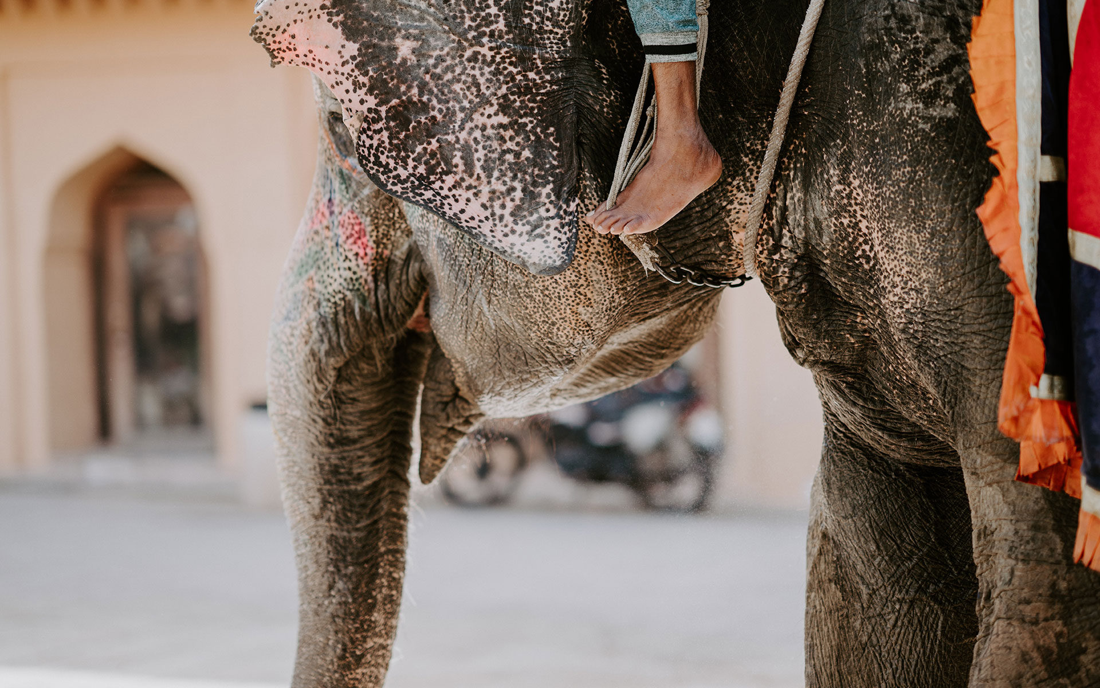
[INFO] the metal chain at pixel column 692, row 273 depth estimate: 253.8 cm
